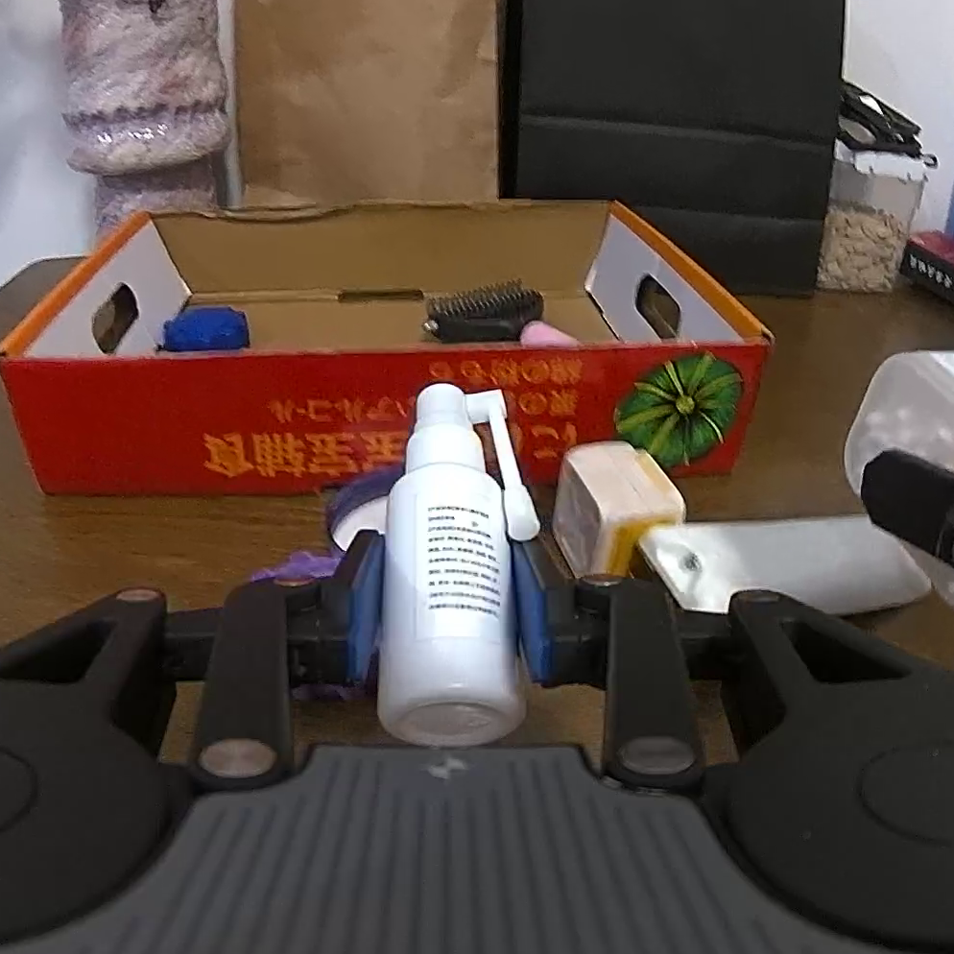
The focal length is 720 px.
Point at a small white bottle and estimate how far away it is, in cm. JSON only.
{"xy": [451, 687], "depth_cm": 11.2}
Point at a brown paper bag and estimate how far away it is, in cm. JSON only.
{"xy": [366, 41], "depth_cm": 48.9}
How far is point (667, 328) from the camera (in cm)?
38.1
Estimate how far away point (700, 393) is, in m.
0.29
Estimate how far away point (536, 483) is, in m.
0.30
